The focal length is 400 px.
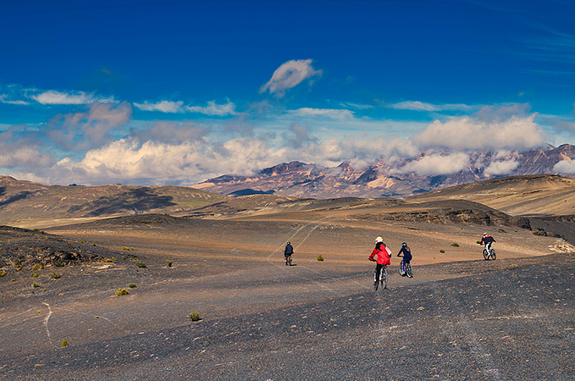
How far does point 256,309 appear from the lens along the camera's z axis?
1455 centimetres

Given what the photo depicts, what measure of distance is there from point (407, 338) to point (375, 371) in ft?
6.53

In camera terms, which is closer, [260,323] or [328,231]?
[260,323]

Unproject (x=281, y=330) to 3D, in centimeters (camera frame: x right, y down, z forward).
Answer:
(-16, 376, 1077)

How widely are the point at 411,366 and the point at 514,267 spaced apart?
53.1 ft

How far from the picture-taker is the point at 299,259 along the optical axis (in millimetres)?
36406

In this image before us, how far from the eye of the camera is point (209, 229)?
60594 millimetres

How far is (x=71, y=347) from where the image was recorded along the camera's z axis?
11.3 metres

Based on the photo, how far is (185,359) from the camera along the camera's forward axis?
30.0 ft

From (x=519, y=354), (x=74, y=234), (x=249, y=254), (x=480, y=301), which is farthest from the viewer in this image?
(x=74, y=234)

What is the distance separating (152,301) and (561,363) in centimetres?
1522

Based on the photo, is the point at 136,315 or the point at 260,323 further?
the point at 136,315

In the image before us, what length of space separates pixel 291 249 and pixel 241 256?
9.44m

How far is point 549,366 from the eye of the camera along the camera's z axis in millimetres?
6895

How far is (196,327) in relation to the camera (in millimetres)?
12133

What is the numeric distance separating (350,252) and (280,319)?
108ft

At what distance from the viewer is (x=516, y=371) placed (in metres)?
6.82

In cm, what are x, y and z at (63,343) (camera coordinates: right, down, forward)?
(-643, 438, 1151)

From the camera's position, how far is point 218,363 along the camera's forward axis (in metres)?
8.62

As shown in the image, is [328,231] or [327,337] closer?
[327,337]

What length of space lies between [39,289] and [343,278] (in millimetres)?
15829

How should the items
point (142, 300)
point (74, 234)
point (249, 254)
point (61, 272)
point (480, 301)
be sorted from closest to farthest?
point (480, 301) < point (142, 300) < point (61, 272) < point (249, 254) < point (74, 234)

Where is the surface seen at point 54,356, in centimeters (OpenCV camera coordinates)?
(-606, 433, 1045)
